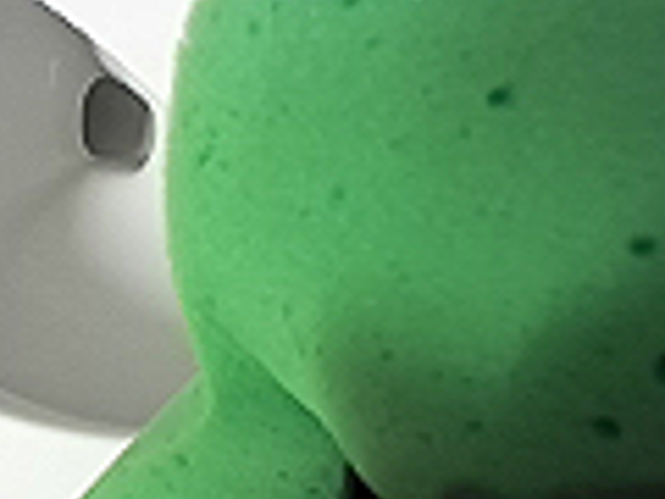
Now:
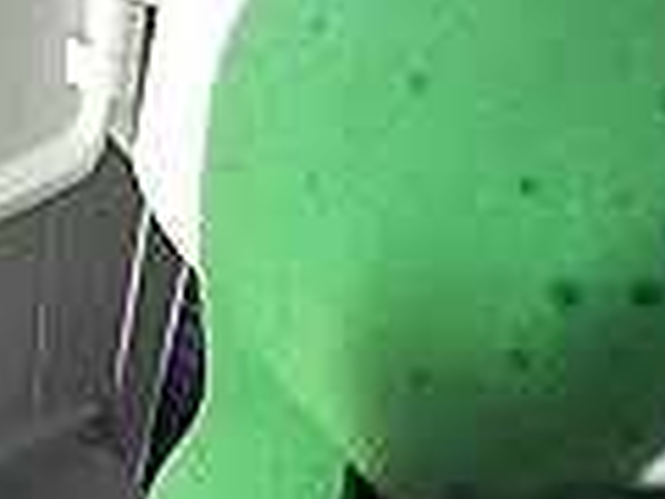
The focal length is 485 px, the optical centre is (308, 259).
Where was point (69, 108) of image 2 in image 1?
out of view
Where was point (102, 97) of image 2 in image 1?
out of view
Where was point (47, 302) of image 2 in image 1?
out of view
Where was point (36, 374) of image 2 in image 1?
out of view
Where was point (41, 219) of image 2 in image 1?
out of view
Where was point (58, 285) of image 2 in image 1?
out of view
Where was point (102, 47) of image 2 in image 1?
out of view
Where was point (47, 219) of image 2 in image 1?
out of view
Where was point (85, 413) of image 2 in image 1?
out of view
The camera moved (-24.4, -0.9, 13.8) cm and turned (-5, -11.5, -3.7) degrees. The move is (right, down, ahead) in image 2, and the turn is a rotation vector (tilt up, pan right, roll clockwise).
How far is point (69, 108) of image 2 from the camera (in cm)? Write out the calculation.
In image 1: out of view, so can't triangulate
Depth by eye ≈ 21.2 cm
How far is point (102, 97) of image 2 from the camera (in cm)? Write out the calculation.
In image 1: out of view, so can't triangulate
Depth by eye ≈ 20.6 cm
